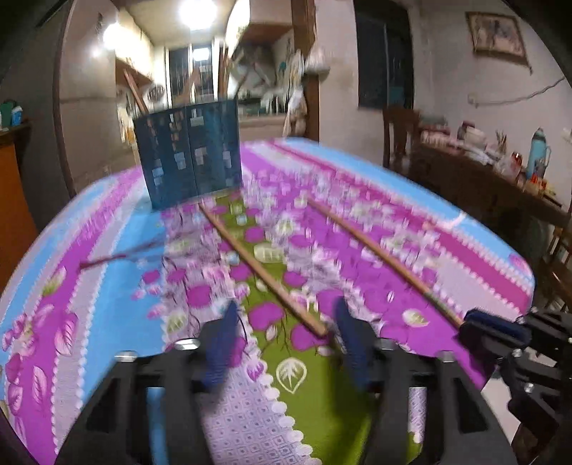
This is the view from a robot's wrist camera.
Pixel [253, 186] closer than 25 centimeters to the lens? No
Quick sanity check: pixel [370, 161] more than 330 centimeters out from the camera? No
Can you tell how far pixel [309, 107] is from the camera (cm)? Roughly 135.3 centimeters
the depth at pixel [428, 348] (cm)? Roughly 10.6 centimeters
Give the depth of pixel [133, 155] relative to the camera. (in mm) Roughly 1303 millimeters
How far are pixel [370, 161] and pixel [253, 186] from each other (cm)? Roughly 173.8 centimeters
